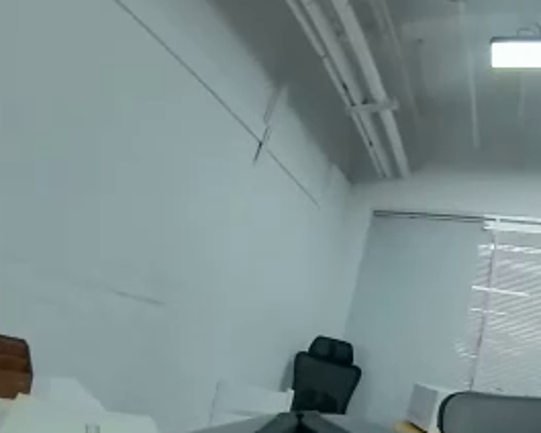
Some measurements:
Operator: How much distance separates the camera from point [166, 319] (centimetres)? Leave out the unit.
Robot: 140.3
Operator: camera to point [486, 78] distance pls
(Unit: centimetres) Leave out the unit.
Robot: 242.0
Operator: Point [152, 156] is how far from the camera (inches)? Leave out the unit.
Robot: 52.9
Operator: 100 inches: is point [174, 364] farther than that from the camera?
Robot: Nope.
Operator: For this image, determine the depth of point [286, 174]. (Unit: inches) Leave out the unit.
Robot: 85.5
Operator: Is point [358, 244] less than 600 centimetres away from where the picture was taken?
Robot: Yep.
